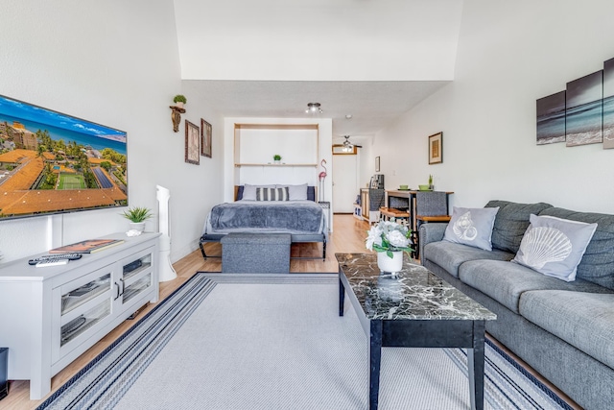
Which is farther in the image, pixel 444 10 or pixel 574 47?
pixel 444 10

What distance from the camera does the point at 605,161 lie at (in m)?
1.96

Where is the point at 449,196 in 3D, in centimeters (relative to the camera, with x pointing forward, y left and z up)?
(403, -211, 13)

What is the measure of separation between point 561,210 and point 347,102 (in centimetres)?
358

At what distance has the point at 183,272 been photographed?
10.9 ft

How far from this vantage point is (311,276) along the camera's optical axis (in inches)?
124

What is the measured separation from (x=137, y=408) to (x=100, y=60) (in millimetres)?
2558

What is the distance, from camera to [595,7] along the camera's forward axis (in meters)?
2.01

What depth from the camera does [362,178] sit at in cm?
970

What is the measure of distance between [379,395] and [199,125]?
449 cm

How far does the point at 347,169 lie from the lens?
33.7 feet

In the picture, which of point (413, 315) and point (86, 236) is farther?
point (86, 236)

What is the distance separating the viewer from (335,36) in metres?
3.71

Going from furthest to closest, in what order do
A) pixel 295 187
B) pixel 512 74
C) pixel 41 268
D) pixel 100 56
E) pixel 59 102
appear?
pixel 295 187, pixel 512 74, pixel 100 56, pixel 59 102, pixel 41 268

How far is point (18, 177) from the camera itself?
1.52m

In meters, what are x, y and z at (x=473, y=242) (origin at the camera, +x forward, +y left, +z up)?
(2.56, -1.57, -0.35)

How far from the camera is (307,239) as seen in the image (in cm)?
387

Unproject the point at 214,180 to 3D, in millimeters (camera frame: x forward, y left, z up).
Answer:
(5398, 1840, 477)

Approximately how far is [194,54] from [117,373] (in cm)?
383

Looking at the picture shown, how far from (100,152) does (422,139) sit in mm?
4673

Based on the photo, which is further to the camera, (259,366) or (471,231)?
(471,231)

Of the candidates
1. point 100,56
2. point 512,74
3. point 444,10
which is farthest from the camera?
point 444,10

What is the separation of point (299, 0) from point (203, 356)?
12.8 feet
